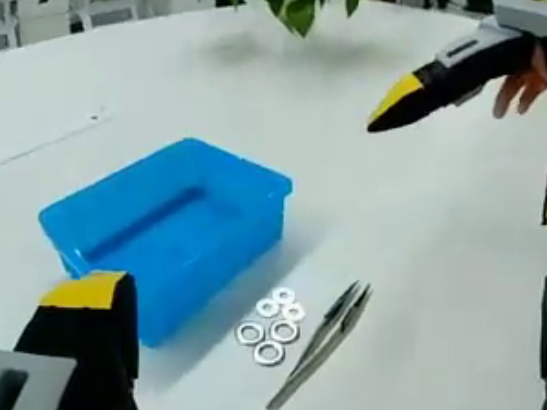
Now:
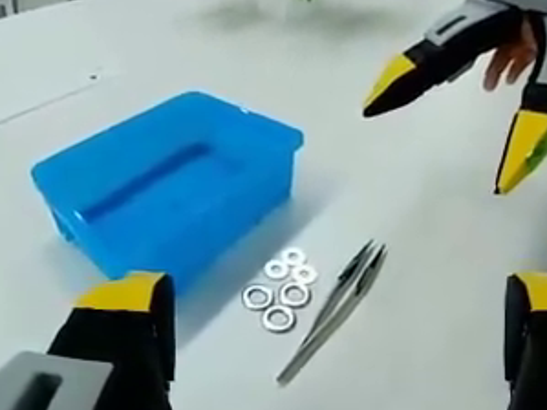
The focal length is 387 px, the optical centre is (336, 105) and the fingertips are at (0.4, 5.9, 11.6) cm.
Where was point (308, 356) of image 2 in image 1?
[295, 387]
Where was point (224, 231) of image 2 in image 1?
[218, 273]
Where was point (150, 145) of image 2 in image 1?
[149, 190]
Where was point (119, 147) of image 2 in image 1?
[120, 192]
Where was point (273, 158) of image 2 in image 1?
[264, 203]
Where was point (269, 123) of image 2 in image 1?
[261, 170]
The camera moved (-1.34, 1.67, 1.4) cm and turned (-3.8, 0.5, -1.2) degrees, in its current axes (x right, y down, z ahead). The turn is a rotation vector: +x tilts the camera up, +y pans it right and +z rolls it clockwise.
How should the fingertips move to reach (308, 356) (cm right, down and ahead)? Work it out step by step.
Same point in image 1: (295, 387)
Lens distortion: too large to triangulate
Estimated depth ≈ 17.4 cm
Right of the camera ≈ -1.5 cm
Down from the camera ≈ 13.3 cm
Offset = (right, down, depth) − fingertips = (-1.5, 13.3, 17.4) − (0.4, 5.9, 11.6) = (-1.9, 7.4, 5.8) cm
Would closing now pinch that exact spot? no
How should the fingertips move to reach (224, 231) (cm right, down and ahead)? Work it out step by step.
Same point in image 1: (218, 273)
Lens distortion: too large to triangulate
Estimated depth ≈ 22.7 cm
Right of the camera ≈ -7.1 cm
Down from the camera ≈ 7.9 cm
Offset = (right, down, depth) − fingertips = (-7.1, 7.9, 22.7) − (0.4, 5.9, 11.6) = (-7.5, 2.0, 11.1) cm
Would closing now pinch that exact spot? no
